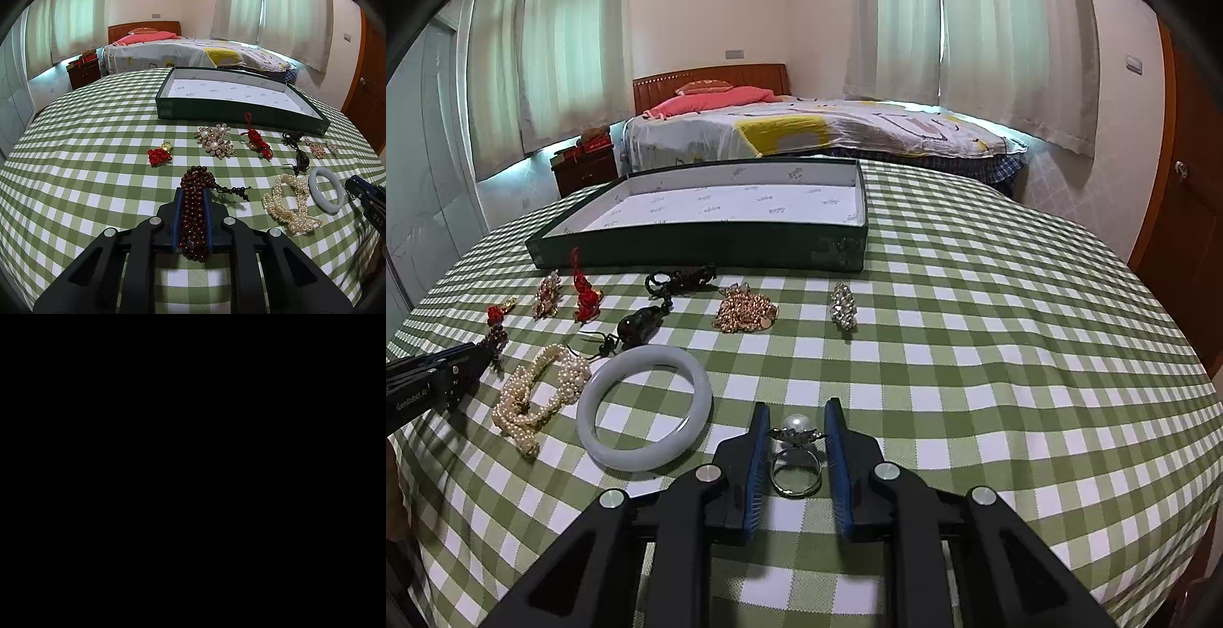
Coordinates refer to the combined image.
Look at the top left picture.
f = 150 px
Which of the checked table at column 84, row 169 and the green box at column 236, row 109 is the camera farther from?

The green box.

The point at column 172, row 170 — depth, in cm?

15.2 cm.

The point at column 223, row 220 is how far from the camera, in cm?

7.6 cm.

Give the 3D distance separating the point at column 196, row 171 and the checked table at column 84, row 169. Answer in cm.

13.4 cm.

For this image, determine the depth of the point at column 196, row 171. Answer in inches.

5.5 in.

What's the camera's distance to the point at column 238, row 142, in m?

0.188 m.

